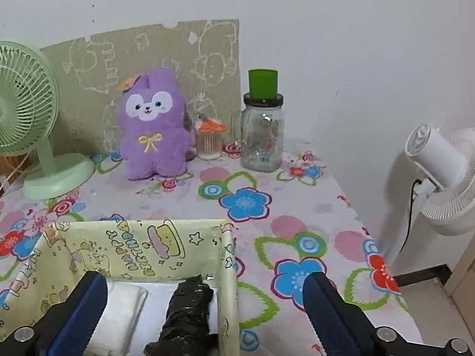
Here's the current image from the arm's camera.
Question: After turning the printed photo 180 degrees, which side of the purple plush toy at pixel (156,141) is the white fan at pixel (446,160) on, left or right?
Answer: left

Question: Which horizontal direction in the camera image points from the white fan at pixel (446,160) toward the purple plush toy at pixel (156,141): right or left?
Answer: left

